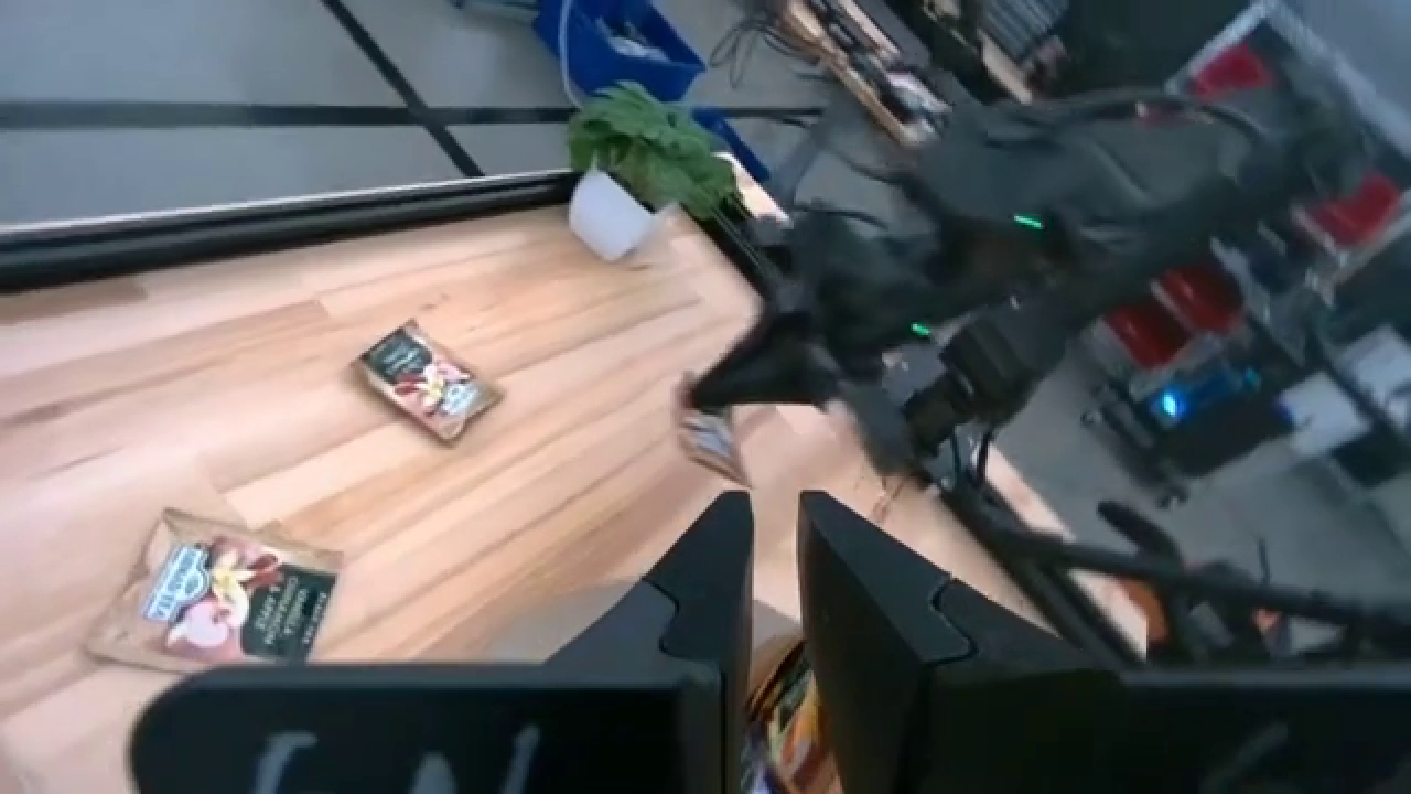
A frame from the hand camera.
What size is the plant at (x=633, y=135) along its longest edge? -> Approx. 0.136 m.
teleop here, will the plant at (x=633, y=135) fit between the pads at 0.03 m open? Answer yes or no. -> No.
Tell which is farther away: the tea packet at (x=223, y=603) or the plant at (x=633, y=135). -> The plant.
